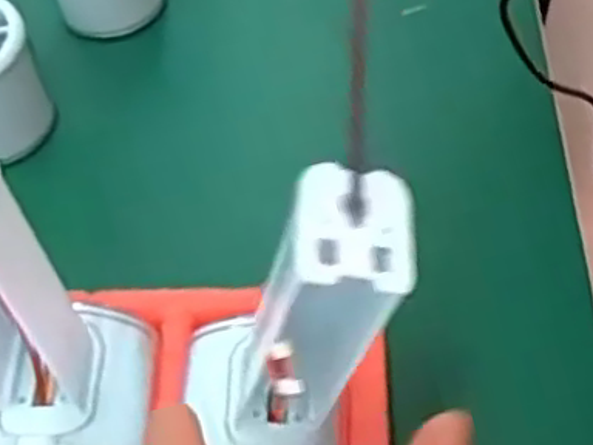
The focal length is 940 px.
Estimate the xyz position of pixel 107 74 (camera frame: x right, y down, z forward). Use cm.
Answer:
(-9.6, -7.5, 48.1)

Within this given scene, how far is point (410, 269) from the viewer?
0.21m

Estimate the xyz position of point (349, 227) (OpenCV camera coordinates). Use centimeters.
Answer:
(1.2, 0.1, 21.1)

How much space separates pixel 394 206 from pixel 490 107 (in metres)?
0.35

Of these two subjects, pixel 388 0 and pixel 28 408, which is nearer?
pixel 28 408

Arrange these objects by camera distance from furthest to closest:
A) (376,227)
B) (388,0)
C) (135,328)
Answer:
(388,0) > (135,328) > (376,227)

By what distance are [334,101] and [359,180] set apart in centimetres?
32.7

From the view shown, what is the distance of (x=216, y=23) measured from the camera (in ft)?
1.66

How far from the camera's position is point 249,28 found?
513 millimetres

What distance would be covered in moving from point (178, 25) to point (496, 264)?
22.2cm

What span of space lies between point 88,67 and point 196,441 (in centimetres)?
27.8

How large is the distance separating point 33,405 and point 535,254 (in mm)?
326

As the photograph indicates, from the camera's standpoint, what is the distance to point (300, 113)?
1.758 ft

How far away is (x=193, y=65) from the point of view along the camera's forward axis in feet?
1.66

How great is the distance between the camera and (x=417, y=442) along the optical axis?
0.26m

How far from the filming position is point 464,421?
0.857 ft

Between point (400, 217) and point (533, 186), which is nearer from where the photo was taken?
point (400, 217)

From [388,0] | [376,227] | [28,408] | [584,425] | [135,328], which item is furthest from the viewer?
[388,0]

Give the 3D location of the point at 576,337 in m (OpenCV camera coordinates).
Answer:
(0.154, 0.063, 0.510)

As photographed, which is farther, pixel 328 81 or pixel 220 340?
pixel 328 81

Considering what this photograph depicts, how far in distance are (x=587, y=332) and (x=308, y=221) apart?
34.5 cm

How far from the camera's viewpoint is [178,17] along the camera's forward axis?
0.49 meters

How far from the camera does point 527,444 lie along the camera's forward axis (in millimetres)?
491
